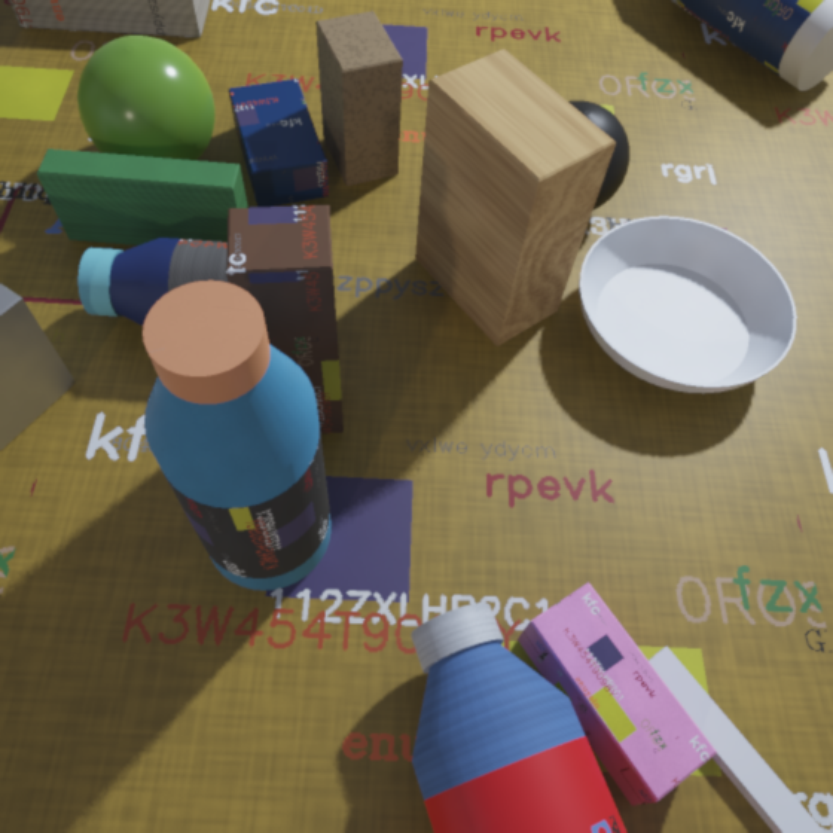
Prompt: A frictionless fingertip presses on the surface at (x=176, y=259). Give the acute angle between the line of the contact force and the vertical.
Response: ~5 deg.

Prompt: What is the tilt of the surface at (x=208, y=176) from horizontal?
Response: ~0 deg.

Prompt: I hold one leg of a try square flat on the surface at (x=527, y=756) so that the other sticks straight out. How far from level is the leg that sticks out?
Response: ~84 deg.

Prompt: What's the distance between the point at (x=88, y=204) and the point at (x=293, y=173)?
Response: ~101 mm.

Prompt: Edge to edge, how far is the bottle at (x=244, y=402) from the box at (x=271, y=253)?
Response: ~18 mm.

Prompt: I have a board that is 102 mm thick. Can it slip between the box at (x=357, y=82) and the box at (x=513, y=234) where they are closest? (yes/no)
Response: No.

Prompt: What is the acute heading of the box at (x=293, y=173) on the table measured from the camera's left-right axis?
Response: ~73 deg.

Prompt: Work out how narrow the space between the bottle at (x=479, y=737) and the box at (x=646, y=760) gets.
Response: ~6 mm.

